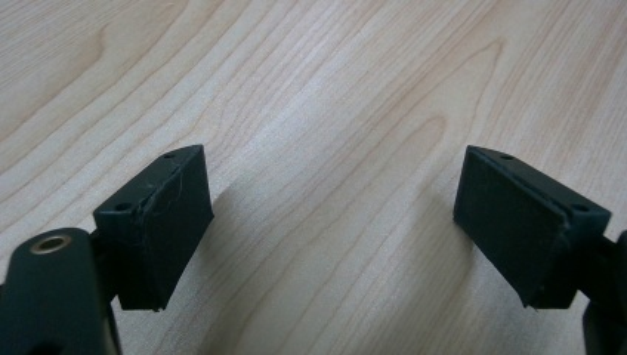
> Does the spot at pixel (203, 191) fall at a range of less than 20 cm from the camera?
yes
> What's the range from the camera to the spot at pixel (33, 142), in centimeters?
11.3 cm
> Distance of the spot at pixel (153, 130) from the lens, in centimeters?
11.6 cm
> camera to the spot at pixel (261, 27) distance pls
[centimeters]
13.5 cm
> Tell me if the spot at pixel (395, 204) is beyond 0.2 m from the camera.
no
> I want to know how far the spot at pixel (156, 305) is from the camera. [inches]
2.7 in
